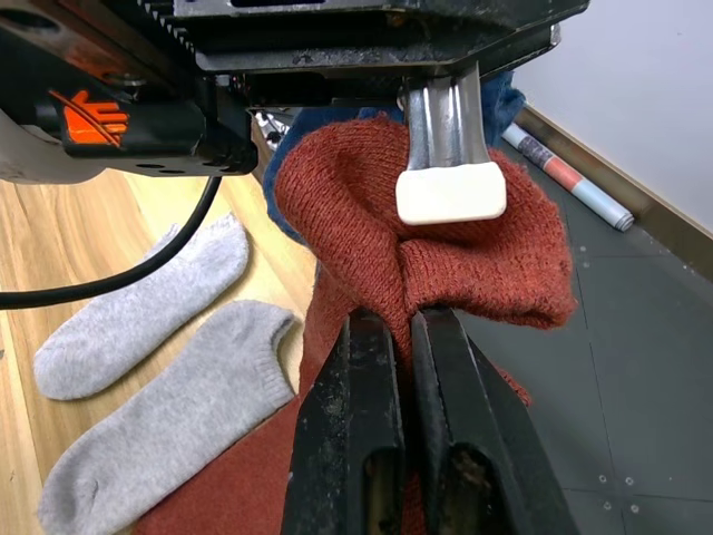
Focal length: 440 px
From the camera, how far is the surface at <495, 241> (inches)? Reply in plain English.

The surface at <495, 241> sits about 3.8 inches away.

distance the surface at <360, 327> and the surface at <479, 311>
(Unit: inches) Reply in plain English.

Approximately 1.0 inches.

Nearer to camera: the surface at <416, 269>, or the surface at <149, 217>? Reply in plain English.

Looks like the surface at <416, 269>.

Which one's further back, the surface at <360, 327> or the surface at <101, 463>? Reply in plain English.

I think the surface at <101, 463>.

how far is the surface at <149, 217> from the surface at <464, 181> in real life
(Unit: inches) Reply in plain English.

Looks like 14.6 inches.

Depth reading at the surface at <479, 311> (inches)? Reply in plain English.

Maybe 3.6 inches.

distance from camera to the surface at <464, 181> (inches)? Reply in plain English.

I'd estimate 3.4 inches.

